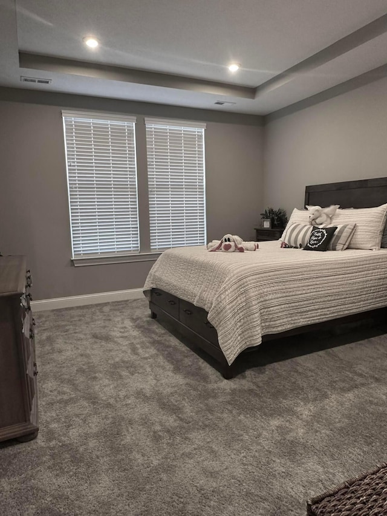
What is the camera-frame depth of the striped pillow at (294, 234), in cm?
369.5
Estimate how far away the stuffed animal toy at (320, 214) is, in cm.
369.9
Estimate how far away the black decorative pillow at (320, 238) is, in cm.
341.4
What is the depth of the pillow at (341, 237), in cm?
339.1
